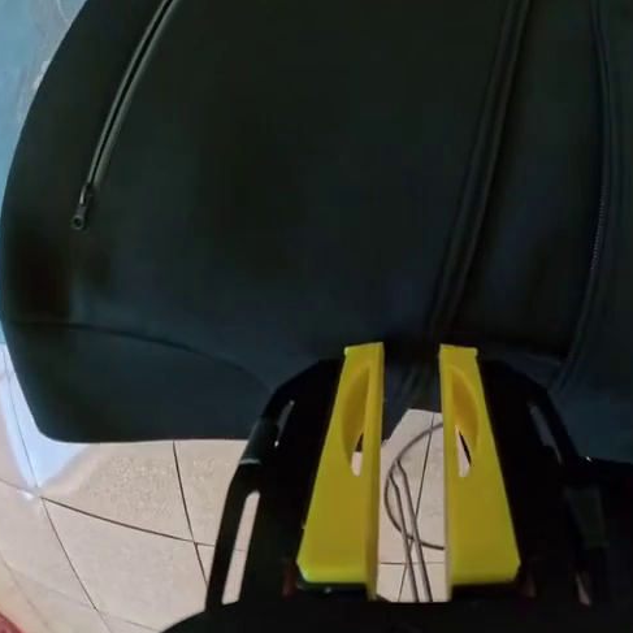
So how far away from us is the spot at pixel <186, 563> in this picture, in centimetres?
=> That's 91.3 centimetres.
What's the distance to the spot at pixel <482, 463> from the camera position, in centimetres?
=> About 7.2 centimetres.
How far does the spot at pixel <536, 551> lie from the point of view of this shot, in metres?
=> Roughly 0.051 metres.
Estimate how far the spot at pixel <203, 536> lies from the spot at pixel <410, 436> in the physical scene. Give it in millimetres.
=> They're about 651 millimetres apart.
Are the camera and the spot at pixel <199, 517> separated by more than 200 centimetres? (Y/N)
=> N
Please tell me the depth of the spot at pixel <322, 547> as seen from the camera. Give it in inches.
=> I'd say 2.4 inches.
